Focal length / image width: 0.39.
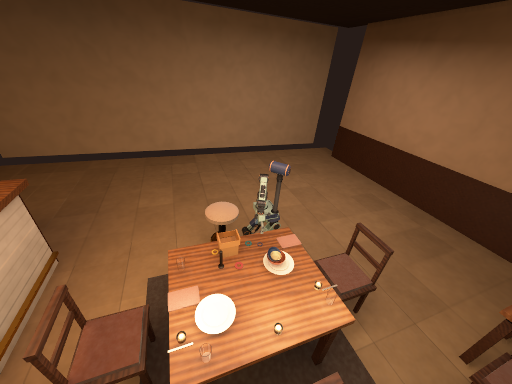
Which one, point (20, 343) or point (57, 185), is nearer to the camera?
point (20, 343)

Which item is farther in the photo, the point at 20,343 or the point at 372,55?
the point at 372,55

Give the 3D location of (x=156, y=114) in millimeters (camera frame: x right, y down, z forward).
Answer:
(-2635, -2052, 5596)

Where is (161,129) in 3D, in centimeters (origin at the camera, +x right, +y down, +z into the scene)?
(-260.3, -172.1, 582.0)

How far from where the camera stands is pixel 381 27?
4740 mm

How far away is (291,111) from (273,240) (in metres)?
5.727

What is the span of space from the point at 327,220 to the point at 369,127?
3.056 m

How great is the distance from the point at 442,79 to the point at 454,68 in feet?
0.677

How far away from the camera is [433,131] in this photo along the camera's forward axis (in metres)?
4.023

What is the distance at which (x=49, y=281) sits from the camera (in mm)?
2431

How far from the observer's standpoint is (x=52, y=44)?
4324 millimetres

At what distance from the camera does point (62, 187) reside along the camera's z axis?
409.2 centimetres

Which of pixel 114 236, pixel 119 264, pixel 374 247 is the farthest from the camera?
pixel 374 247

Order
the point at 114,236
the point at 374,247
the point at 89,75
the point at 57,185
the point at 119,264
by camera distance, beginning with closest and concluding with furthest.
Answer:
1. the point at 119,264
2. the point at 114,236
3. the point at 374,247
4. the point at 57,185
5. the point at 89,75

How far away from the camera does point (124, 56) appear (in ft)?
15.729

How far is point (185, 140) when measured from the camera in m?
6.188

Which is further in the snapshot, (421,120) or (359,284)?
(421,120)

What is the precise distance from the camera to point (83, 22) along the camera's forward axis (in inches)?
169.90

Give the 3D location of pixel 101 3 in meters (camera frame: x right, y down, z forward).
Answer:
(-3.120, -3.807, 4.268)

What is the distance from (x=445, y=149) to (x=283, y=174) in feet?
12.273

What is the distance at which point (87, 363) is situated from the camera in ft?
4.597

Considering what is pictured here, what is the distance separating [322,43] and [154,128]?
5.359m

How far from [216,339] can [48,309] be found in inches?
39.99
